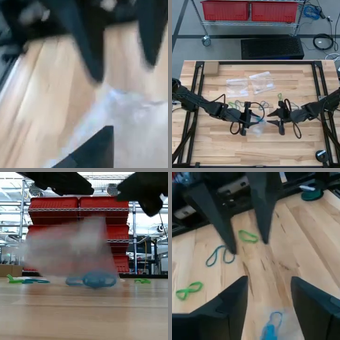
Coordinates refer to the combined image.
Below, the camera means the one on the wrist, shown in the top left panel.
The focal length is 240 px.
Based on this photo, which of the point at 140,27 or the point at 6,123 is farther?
the point at 6,123

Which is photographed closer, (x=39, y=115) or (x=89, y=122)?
(x=89, y=122)

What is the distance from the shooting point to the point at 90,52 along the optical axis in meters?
0.15

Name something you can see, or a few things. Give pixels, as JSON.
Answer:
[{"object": "clear sheet", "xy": [131, 125]}]

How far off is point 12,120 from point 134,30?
1.070ft

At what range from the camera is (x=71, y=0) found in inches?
6.41

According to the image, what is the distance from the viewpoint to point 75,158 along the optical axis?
74mm

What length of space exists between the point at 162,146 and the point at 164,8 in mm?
191

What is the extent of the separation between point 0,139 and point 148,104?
22.9cm

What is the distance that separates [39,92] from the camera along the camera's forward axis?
44.5cm

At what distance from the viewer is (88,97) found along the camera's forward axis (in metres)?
0.40

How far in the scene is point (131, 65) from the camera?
438 millimetres

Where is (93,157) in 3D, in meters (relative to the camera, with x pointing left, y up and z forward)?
(-0.003, -0.023, 0.073)

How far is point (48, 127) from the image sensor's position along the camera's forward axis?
0.37 metres

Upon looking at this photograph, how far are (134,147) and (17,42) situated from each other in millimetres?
429

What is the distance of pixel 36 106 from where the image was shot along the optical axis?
1.360 feet

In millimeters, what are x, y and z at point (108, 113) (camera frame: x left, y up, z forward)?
(-38, -45, 357)

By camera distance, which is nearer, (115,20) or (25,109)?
(25,109)
